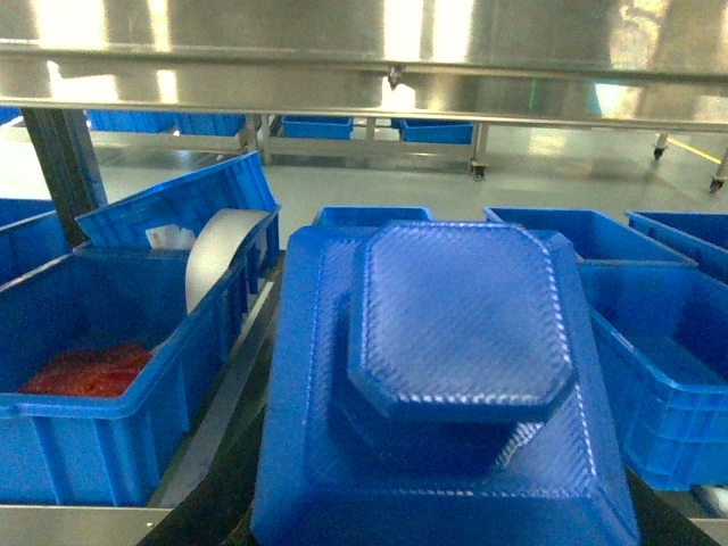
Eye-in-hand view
| the spot at x=249, y=197 depth (meters) | 1.099 |
| Euclidean distance the spot at x=469, y=304 to the white roll near x=216, y=256 (meters) | 0.871 |
| the spot at x=85, y=491 vs the white roll near x=216, y=256 nearer camera | spot at x=85, y=491 |
| depth reading for the spot at x=499, y=232 (meters) | 0.067 |
| camera distance the spot at x=55, y=353 minus the spot at x=580, y=430 (meters) | 0.799 |
| the spot at x=469, y=304 camera distance (meters) | 0.062 |
| the spot at x=68, y=189 distance to camera (meters) | 1.001 |
| the spot at x=580, y=430 → the spot at x=249, y=197 length (meters) | 1.109 |
